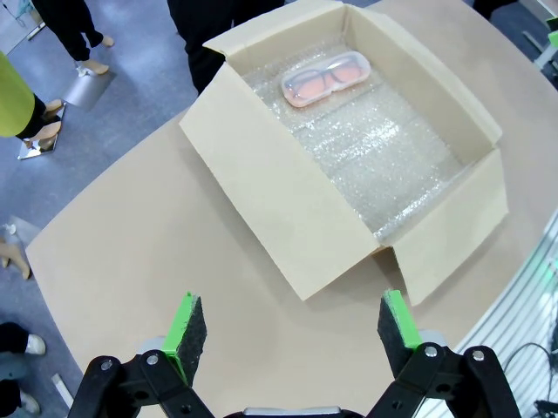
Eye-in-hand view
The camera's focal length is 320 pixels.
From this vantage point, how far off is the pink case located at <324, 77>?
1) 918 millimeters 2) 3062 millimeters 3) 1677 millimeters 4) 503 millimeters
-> 4
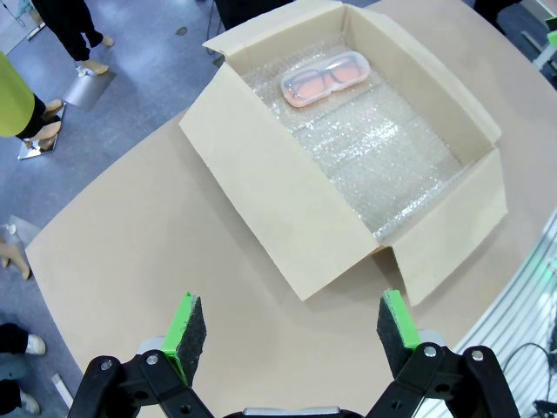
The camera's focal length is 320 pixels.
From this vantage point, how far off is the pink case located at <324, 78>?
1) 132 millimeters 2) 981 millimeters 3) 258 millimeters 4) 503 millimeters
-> 4
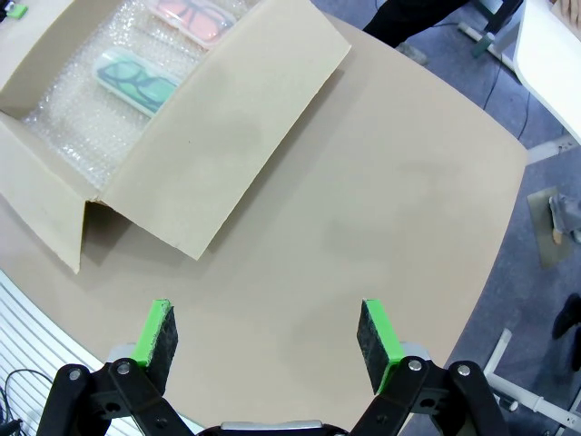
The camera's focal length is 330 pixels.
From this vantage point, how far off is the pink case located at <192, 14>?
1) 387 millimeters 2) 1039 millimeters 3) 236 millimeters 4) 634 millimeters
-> 1
